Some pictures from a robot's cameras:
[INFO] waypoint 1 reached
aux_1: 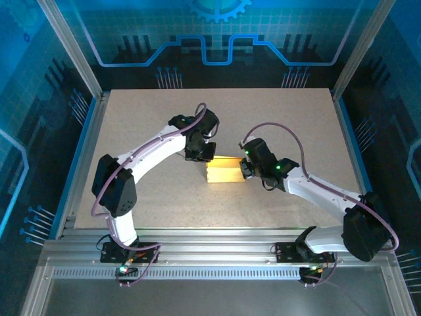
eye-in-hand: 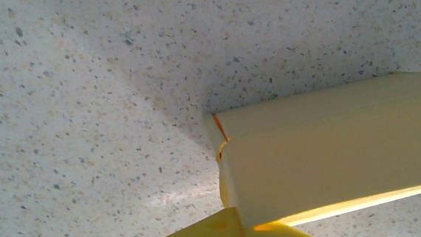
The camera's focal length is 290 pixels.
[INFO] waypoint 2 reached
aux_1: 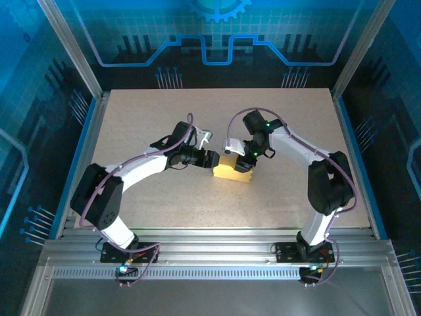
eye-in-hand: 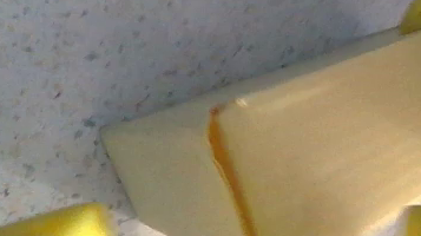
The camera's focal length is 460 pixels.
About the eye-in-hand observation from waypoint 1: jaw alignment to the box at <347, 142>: right by 4.0 cm, then up by 1.5 cm
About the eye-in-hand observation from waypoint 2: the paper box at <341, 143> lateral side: right
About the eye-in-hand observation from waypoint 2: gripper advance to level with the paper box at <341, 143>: 1.9 cm
